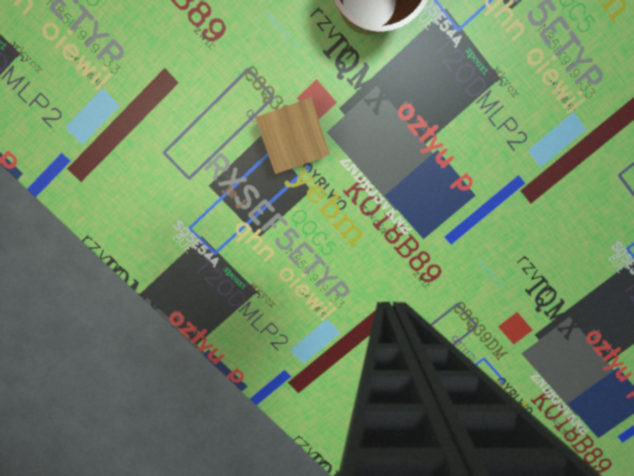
1. For point (261,359) and the cube @ (292,135), whose distance to the camera is larger? Answer in JSON.
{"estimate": "point (261,359)"}
2. Need the farther of point (312,463) and point (606,90) from the camera. Answer in JSON.
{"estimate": "point (312,463)"}
3. Distance from camera to point (57,170): does it exceed 0.2 metres? Answer in JSON.
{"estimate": true}
4. Estimate the distance between the camera and point (239,258). Answer in meters. Answer in JSON.
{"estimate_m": 0.416}
5. Determine whether point (169,473) is positioned farther from the camera than point (587,387). Answer in JSON.
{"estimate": true}
